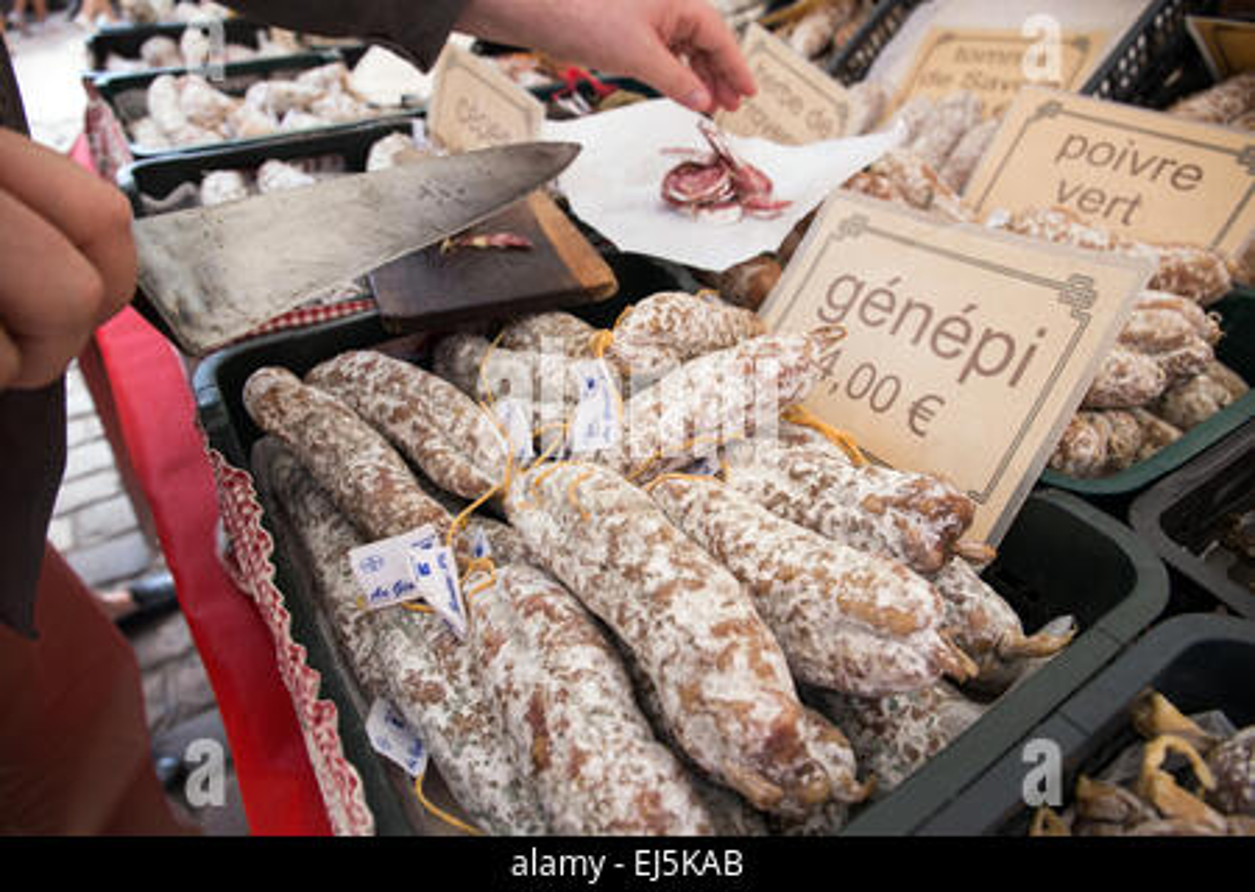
<question>Tell me the distance from the camera to the point at (x=182, y=285). Give it in cm.</question>
<answer>40.0cm</answer>
<question>What depth would a depth sensor at the camera report for the small cardboard tag @ (x=952, y=341)? Give it in cm.</question>
<answer>40.3cm</answer>
<question>Estimate the real-world distance between the point at (x=918, y=720) and the knife @ (x=319, y=238). Give it in cm.</question>
<answer>34.4cm</answer>
<question>Give the depth of the point at (x=408, y=232) relative to the camera. Give it in cm.</question>
<answer>45.4cm</answer>
